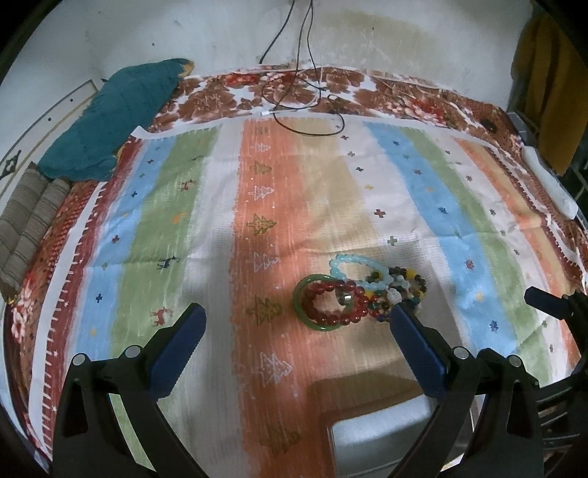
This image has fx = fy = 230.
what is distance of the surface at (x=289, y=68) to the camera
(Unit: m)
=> 0.669 m
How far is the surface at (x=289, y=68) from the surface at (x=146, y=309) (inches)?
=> 34.6 in
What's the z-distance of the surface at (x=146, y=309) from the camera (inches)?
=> 9.5 in
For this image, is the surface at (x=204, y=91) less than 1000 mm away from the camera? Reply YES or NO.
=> YES
